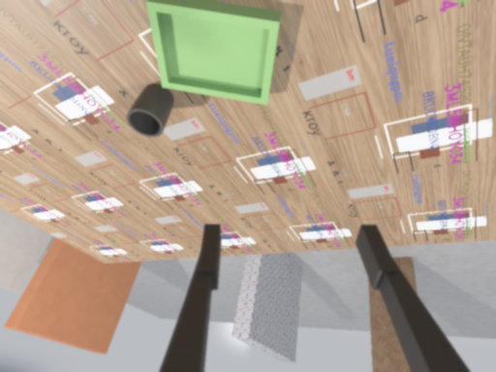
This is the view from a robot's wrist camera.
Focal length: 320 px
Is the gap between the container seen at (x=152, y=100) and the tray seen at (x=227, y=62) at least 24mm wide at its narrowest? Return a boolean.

False

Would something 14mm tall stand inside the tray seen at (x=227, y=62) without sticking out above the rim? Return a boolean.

False

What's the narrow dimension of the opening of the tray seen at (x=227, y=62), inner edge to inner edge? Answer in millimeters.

62

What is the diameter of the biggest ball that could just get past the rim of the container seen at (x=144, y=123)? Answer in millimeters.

30

